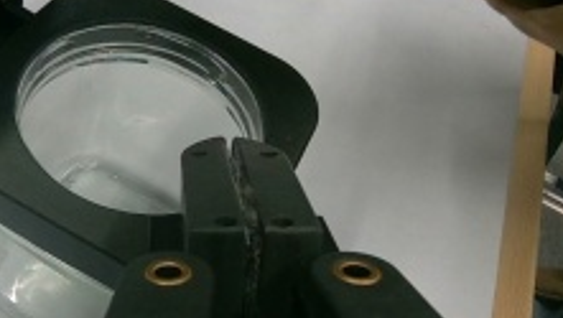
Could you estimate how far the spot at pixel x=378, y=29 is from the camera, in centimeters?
About 32.3 cm
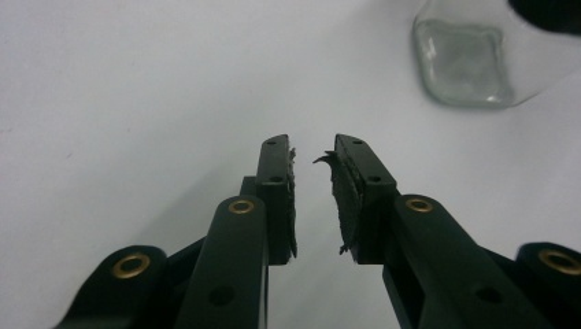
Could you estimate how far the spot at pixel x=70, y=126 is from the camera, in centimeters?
About 14.8 cm
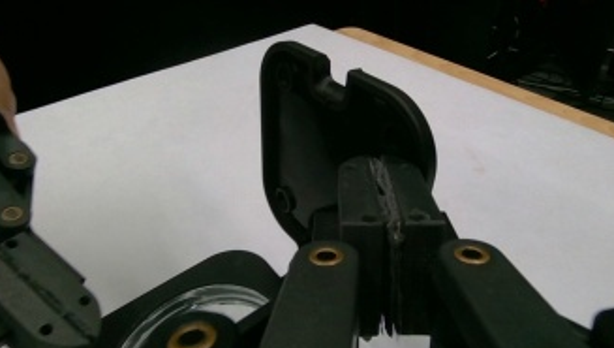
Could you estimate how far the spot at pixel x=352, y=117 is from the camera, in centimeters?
About 12.3 cm
